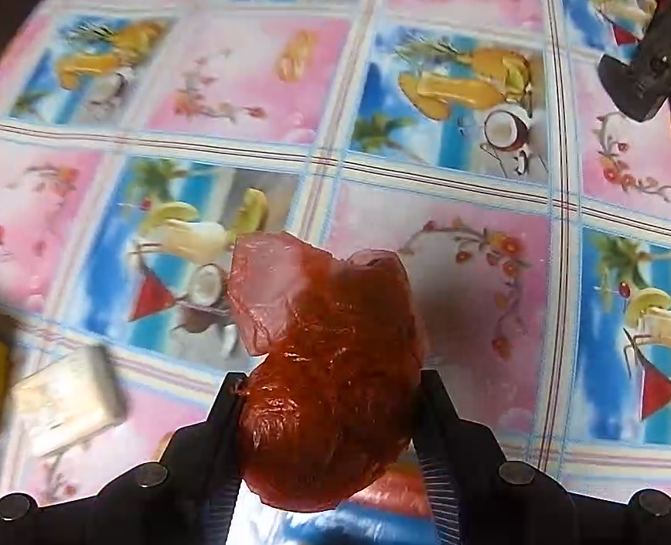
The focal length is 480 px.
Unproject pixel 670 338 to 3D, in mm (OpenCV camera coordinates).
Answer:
(196, 39, 231)

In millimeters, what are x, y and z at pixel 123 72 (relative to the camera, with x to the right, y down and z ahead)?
(-167, -158, 331)

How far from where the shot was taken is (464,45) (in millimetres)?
314

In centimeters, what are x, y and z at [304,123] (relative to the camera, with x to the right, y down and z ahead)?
(-1.9, -9.5, 29.7)

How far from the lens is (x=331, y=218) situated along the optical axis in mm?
271

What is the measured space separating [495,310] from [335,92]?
17.3 cm

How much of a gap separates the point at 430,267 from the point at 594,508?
19.2 cm

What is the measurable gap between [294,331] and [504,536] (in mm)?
66

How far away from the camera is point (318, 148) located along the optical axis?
289 millimetres

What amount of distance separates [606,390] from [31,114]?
44.9 centimetres

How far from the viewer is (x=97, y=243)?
0.277 m

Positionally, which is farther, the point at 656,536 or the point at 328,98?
the point at 328,98

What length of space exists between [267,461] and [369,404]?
2.6cm

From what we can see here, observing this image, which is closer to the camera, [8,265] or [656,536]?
[656,536]

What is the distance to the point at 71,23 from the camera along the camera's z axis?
0.352 metres

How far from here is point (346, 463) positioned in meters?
0.101

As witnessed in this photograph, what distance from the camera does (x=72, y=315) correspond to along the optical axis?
26.1 cm

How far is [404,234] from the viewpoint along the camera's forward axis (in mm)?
265

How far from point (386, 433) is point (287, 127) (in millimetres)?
234

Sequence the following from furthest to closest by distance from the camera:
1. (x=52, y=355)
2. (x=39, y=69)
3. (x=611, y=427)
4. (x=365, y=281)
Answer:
(x=39, y=69) → (x=52, y=355) → (x=611, y=427) → (x=365, y=281)

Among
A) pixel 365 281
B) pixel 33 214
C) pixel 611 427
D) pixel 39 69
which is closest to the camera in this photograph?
pixel 365 281

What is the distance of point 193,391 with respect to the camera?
0.793 feet
